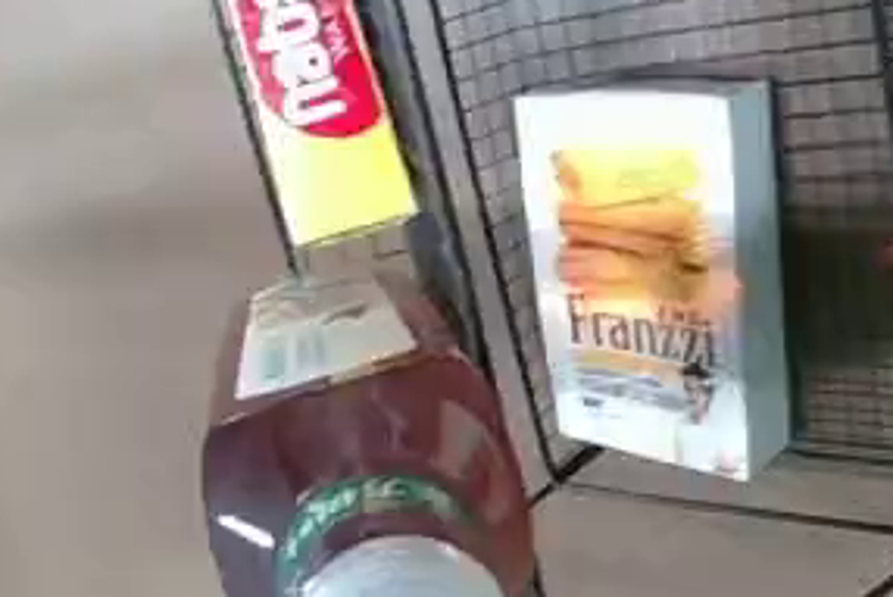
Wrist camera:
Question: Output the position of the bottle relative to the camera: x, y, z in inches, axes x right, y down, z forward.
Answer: (-0.9, 1.4, 10.0)

